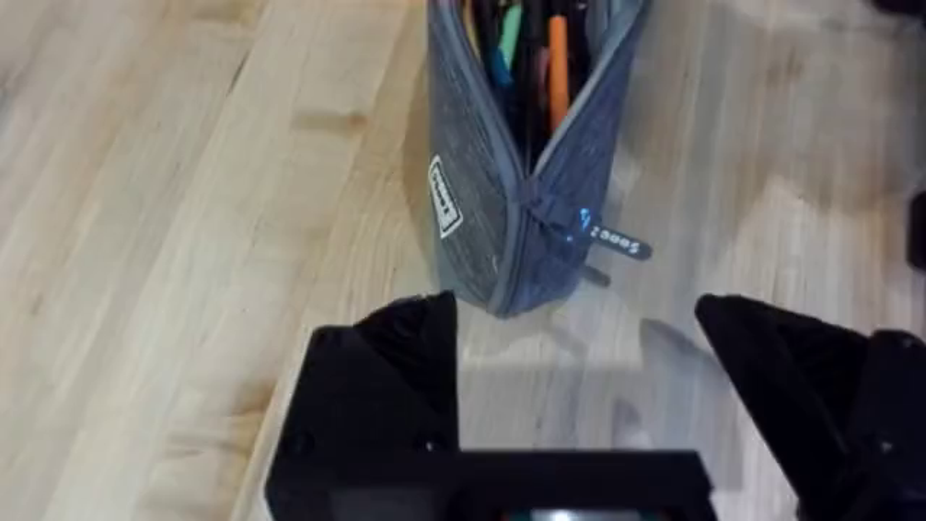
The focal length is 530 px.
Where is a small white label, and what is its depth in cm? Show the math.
Position in the image: (444, 204)
Edge pixels: (435, 156), (452, 231)
Apparent size = √((452 − 435)² + (231 − 156)²) = 77 px
True size ≈ 3.8 cm
Distance = focal length × true size ÷ apparent size = 530 × 3.8 ÷ 77 = 26.2 cm
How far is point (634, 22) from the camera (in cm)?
23.0
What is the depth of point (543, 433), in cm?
26.9
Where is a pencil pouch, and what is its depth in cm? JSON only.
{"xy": [518, 229], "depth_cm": 21.8}
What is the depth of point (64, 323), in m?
0.29
